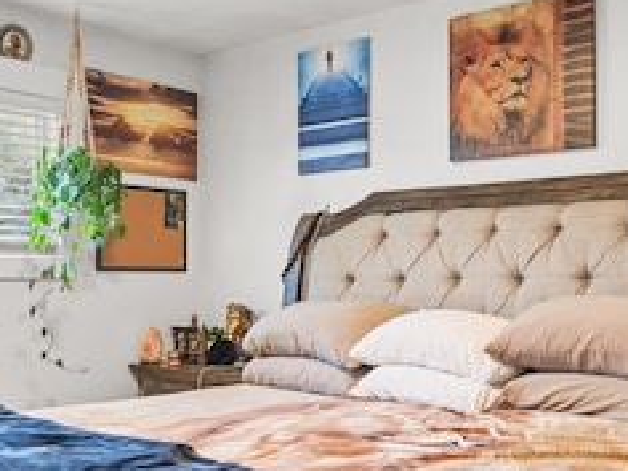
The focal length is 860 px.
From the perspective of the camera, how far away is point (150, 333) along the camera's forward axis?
13.3ft

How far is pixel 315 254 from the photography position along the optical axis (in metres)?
3.76

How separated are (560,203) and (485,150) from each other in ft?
1.34

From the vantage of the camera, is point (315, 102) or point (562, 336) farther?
point (315, 102)

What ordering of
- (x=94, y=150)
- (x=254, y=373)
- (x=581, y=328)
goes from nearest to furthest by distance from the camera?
(x=581, y=328)
(x=254, y=373)
(x=94, y=150)

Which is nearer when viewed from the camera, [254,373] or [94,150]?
[254,373]

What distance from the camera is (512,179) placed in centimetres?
341

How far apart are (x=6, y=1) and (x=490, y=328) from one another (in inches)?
94.9

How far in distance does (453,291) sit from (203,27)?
1.74 meters

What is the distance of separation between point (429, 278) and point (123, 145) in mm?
1634

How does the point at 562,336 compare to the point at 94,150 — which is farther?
the point at 94,150

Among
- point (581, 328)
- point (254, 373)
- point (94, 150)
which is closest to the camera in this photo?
point (581, 328)

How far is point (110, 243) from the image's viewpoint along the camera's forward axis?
13.0ft

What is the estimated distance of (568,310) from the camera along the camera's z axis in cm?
271

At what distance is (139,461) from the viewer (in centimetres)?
165

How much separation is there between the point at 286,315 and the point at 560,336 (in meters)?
1.10

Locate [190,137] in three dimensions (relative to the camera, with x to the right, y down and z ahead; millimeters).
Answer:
(-638, -493, 4402)

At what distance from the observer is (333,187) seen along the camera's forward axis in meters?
3.94

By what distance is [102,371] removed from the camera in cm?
391

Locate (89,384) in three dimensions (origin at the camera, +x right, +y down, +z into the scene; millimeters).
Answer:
(-1034, 688, 3844)

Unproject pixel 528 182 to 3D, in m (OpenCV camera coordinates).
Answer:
(0.81, -0.19, 3.33)

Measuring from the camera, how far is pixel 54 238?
12.4ft

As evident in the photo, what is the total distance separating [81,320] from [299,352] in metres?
1.22
